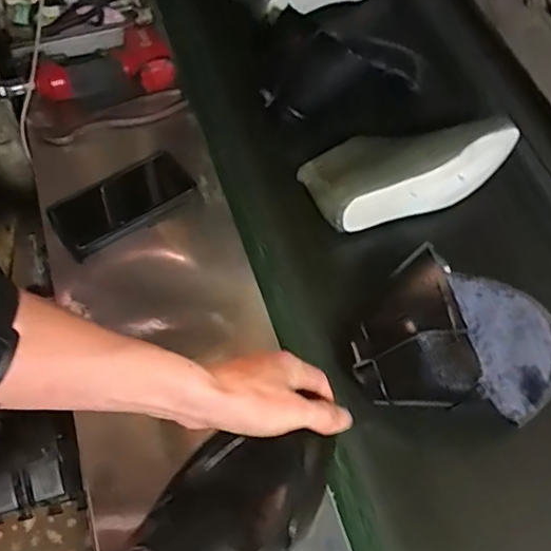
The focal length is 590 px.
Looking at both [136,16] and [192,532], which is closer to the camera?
[192,532]

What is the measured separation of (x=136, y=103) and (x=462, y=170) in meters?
0.43

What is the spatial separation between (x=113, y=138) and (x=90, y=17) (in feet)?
1.00

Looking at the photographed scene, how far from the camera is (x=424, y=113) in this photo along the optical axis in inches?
34.26

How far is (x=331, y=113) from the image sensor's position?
828mm

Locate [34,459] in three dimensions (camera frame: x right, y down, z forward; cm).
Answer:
(-56.4, 42.9, 130.0)

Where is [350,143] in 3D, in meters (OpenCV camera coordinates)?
(0.092, -0.164, 0.777)

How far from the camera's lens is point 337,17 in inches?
41.88

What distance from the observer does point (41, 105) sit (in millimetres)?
828

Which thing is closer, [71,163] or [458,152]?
[458,152]

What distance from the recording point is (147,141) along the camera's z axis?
2.749ft

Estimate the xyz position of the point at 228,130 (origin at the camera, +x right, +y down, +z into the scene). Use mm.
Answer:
(-68, -199, 844)

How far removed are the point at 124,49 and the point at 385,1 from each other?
1.594ft

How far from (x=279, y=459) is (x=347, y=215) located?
0.36m

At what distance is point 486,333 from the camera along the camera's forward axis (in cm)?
67.4

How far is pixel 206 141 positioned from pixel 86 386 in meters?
0.57

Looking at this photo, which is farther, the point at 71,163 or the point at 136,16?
the point at 136,16

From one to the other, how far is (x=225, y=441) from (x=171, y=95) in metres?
0.54

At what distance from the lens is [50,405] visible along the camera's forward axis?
0.34 m

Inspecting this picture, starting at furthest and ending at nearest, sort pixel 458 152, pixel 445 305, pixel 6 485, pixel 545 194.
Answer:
pixel 6 485
pixel 545 194
pixel 458 152
pixel 445 305

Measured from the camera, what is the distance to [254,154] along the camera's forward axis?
862mm

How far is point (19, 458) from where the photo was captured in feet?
4.24

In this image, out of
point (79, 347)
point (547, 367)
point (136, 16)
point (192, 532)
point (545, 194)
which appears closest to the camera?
point (79, 347)
